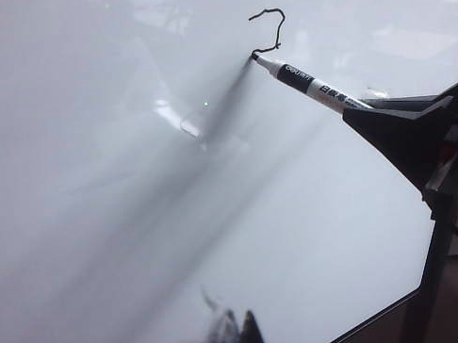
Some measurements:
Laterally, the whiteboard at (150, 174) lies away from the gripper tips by 0.09 metres to the left.
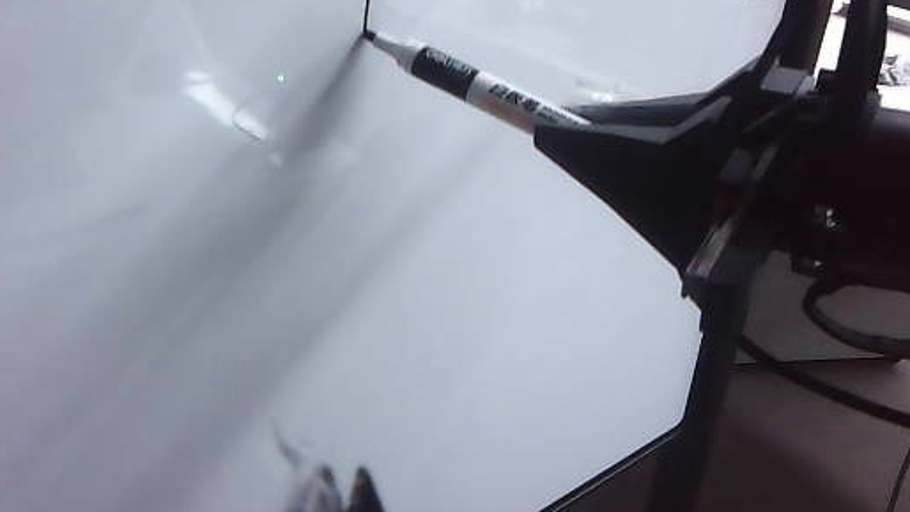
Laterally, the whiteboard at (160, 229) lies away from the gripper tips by 0.10 metres to the left.
